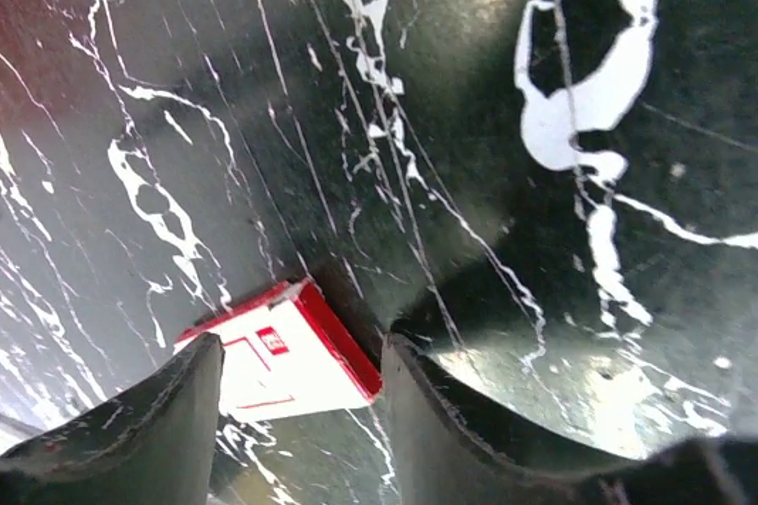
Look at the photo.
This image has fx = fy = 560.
### fingertips—the small red-and-white box located at x=294, y=363 distance in m?
Around 0.02 m.

